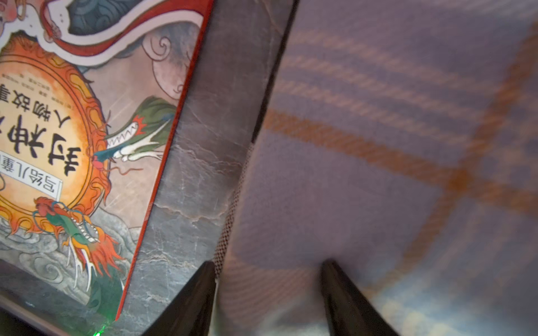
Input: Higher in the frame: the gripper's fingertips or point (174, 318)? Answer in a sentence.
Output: The gripper's fingertips are higher in the frame.
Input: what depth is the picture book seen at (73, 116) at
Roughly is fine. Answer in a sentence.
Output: That's 11cm.
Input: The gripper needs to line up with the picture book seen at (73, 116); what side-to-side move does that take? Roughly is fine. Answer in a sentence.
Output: That's 11cm left.
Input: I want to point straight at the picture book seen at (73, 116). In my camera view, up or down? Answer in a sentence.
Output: Camera frame says up.
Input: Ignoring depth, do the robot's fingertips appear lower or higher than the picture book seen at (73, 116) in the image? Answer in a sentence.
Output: In the image, the robot's fingertips appear lower than the picture book seen at (73, 116).
